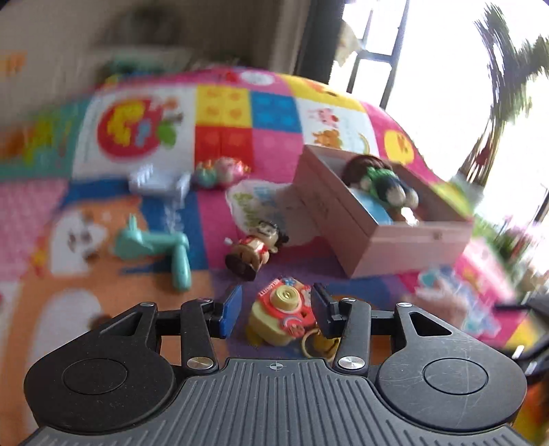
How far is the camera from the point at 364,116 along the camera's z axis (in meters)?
0.556

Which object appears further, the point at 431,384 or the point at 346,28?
the point at 346,28

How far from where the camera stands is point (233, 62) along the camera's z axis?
0.922 metres

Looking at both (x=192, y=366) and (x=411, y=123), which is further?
(x=411, y=123)

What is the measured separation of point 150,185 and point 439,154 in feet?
8.454

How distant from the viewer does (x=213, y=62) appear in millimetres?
883

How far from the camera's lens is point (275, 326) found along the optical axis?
0.546 ft

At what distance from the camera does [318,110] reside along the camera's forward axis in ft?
1.643

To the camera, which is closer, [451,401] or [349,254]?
[451,401]

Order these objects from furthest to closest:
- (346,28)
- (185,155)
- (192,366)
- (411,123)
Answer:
(411,123) > (346,28) > (185,155) > (192,366)

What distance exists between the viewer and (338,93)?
0.570 metres

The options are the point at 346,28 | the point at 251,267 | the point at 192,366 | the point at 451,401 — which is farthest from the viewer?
the point at 346,28

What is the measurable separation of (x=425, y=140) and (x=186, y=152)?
2560mm

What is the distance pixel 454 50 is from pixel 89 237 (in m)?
2.876

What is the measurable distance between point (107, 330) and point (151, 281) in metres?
0.138

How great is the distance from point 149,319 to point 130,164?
333 mm

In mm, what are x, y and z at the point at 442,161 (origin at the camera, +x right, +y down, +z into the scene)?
(1616, -635, 2040)

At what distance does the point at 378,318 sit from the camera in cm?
8.9

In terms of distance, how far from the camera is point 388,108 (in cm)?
245.1

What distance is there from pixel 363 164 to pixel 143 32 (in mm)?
1128

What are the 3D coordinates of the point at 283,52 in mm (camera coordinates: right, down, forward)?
(30, -603, 737)

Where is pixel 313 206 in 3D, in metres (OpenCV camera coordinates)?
(0.050, -0.027, 0.329)

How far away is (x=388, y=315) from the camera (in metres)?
0.091
